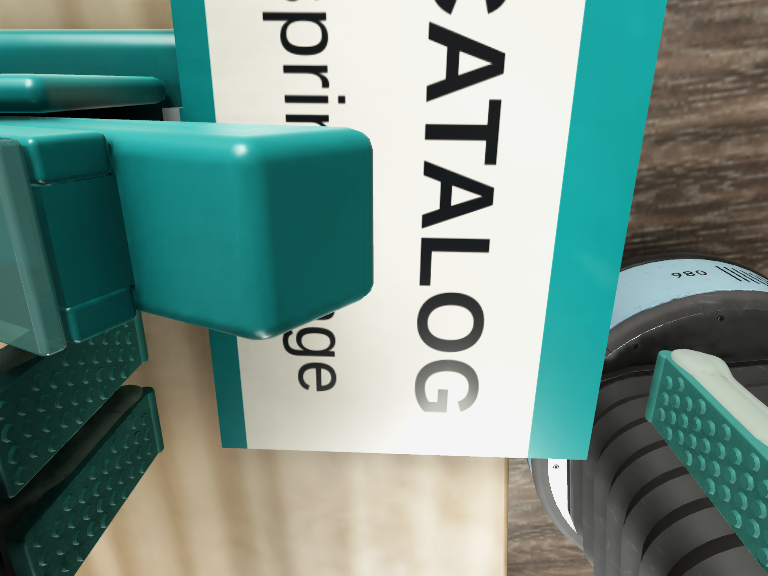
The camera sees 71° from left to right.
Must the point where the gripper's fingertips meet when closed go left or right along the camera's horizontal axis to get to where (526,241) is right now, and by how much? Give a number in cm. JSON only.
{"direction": "right", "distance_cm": 3.3}

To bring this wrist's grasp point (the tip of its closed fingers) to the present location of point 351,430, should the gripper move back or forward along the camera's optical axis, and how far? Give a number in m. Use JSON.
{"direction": "forward", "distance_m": 0.030}

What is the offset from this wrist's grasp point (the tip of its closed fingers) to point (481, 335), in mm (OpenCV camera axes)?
(23, -9, 17)

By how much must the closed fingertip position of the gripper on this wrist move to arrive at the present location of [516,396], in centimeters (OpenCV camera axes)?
(3.4, 0.9, 2.4)

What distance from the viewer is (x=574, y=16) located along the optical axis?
120mm

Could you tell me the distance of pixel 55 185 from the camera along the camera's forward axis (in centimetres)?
6.3

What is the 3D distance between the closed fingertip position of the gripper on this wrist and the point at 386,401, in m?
0.028

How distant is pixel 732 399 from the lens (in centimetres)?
10.5

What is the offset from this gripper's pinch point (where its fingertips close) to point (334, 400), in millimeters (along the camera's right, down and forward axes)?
(-18, 11, 26)

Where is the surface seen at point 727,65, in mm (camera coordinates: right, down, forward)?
(524, -340, 824)

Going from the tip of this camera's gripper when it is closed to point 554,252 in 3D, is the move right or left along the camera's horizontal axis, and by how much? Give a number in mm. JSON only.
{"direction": "right", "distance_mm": 40}

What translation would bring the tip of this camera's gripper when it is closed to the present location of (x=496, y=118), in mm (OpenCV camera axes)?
(23, -62, -3)

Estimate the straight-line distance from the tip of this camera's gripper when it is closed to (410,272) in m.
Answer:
0.028

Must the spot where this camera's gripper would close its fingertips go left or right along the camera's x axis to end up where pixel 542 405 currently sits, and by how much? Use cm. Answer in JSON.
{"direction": "right", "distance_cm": 4.2}

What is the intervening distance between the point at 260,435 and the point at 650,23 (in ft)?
0.484

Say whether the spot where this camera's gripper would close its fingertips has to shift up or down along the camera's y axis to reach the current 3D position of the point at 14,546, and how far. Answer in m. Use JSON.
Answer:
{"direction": "down", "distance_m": 0.022}

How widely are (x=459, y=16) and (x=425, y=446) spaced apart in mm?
116

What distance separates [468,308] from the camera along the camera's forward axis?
0.145m

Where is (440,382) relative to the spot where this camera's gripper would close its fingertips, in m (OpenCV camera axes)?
(0.013, 0.005, 0.023)

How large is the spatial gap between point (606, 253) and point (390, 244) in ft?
0.182
